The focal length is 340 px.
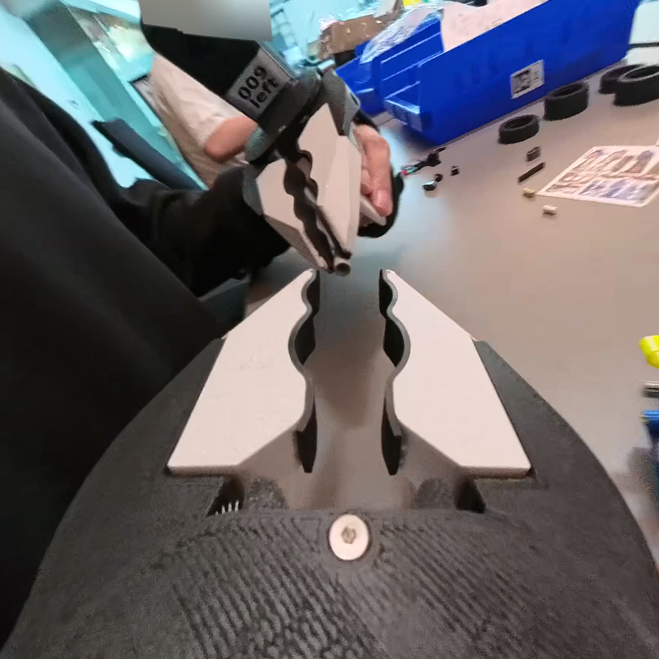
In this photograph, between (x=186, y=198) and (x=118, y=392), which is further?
(x=186, y=198)

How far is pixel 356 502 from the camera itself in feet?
0.57

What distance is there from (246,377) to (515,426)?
0.06 meters

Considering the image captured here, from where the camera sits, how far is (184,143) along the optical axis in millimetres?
1092

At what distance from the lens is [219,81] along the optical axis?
20.5cm

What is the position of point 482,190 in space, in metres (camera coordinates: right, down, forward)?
(0.155, -0.141, 0.319)

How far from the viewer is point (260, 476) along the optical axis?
0.07 metres

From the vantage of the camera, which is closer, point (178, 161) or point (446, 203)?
point (446, 203)

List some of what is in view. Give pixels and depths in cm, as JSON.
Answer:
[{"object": "sticker sheet", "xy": [621, 175], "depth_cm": 24.5}]

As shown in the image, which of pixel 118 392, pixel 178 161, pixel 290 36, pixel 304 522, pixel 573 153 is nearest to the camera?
pixel 304 522

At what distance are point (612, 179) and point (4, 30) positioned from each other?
17.146 ft

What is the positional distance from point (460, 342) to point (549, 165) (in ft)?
1.03

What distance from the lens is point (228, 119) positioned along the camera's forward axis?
100.8 centimetres

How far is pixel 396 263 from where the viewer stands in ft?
0.97

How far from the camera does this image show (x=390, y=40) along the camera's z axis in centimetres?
68.3

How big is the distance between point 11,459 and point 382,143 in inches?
9.71

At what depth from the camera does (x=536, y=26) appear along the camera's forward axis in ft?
1.16

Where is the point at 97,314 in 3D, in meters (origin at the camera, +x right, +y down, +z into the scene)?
(-0.134, -0.010, 0.204)
